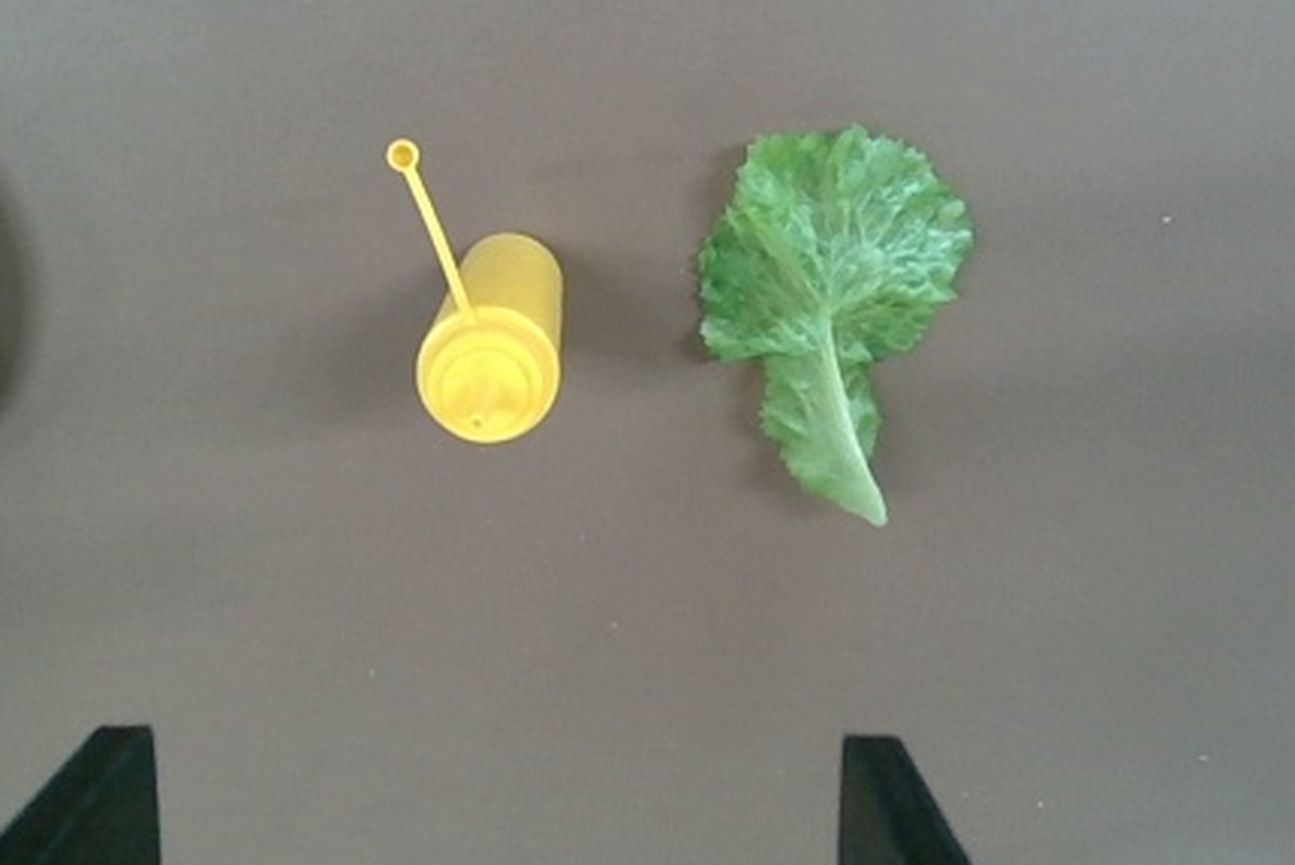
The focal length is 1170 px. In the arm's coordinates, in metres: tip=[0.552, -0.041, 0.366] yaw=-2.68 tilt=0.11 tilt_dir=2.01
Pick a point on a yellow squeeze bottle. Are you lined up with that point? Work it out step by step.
Yellow squeeze bottle: pixel (489, 360)
Spot straight below the gripper: (546, 366)
Gap right in the picture: about -0.018 m
Gap up in the picture: about 0.004 m
Picture right, in the arm's axes = (cos(yaw), sin(yaw)) = (cos(-2.68), sin(-2.68)) = (-0.895, -0.445)
Picture up, in the arm's axes = (-sin(yaw), cos(yaw)) = (0.445, -0.895)
Move = gap right * picture right + gap up * picture up = -0.018 * (-0.895, -0.445) + 0.004 * (0.445, -0.895) = (0.018, 0.004) m
Target = tip + move = (0.552, -0.041) + (0.018, 0.004) = (0.570, -0.037) m
Length of the move = sqrt(0.018^2 + 0.004^2) = 0.018 m
Lined up (within 0.02 m)? 0.018 < 0.02, so yes
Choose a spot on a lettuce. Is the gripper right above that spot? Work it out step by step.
Lettuce: pixel (829, 263)
Spot straight below the gripper: (546, 366)
Gap right in the picture: about 0.119 m
Gap up in the picture: about 0.010 m
Picture right, in the arm's axes = (cos(yaw), sin(yaw)) = (cos(-2.68), sin(-2.68)) = (-0.895, -0.445)
Picture up, in the arm's axes = (-sin(yaw), cos(yaw)) = (0.445, -0.895)
Move = gap right * picture right + gap up * picture up = 0.119 * (-0.895, -0.445) + 0.010 * (0.445, -0.895) = (-0.102, -0.062) m
Target = tip + move = (0.552, -0.041) + (-0.102, -0.062) = (0.450, -0.103) m
Length of the move = sqrt((-0.102)^2 + (-0.062)^2) = 0.119 m
Lined up (within 0.02 m)? 0.119 >= 0.02, so no
